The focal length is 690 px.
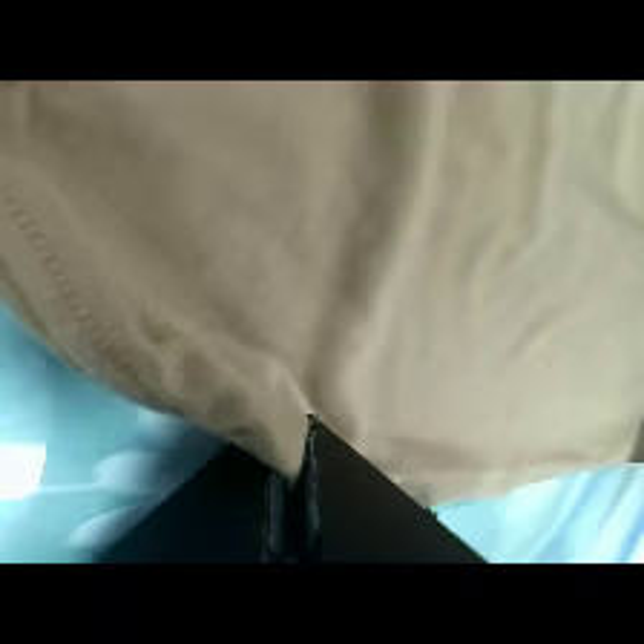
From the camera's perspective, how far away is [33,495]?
0.181 m

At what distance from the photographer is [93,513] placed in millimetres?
198

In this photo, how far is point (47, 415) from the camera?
0.174 m

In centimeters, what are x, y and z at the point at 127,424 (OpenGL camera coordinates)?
(-4.8, -2.5, -19.3)

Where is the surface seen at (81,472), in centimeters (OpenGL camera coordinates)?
(-6.0, -3.8, -18.9)

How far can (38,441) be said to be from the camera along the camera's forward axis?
17.5 cm

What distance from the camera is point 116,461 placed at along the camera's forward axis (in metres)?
0.196

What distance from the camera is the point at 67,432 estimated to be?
0.591ft

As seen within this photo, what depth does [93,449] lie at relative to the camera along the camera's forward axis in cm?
18.8

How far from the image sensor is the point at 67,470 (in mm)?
185

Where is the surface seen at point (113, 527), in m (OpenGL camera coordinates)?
(-0.056, -0.058, -0.206)

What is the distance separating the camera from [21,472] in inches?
6.92
